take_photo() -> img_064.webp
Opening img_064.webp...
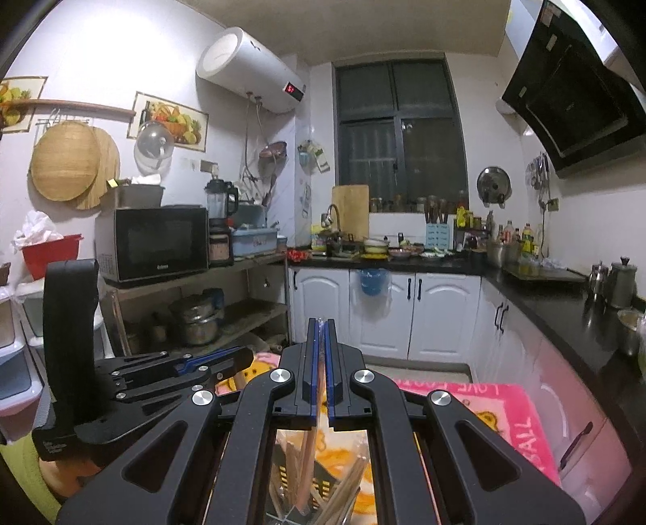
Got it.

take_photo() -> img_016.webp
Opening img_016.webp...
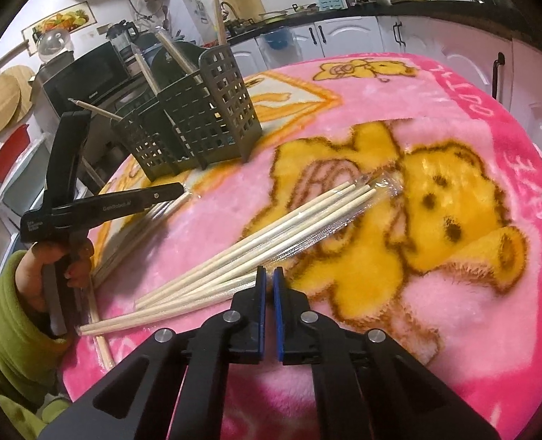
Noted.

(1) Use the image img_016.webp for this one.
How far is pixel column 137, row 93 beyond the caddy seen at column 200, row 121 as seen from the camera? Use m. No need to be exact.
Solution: 1.0
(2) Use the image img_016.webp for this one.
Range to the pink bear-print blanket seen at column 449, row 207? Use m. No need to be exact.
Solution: 0.1
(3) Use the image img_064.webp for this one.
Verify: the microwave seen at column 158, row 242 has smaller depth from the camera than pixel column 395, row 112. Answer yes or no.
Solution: yes
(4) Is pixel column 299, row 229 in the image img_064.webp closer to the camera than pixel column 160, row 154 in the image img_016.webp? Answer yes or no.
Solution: no
